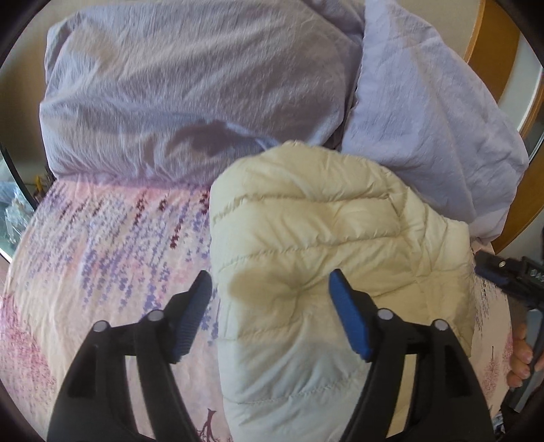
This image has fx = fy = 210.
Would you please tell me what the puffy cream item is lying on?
The puffy cream item is lying on a floral-patterned sheet.

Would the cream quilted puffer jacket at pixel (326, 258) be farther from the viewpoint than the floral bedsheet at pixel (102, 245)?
No.

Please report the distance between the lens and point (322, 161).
0.181 meters.

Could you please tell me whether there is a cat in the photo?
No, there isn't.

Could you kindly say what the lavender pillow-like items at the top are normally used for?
Resting the head on

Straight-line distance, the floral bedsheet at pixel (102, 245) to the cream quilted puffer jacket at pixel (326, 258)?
0.270 meters.

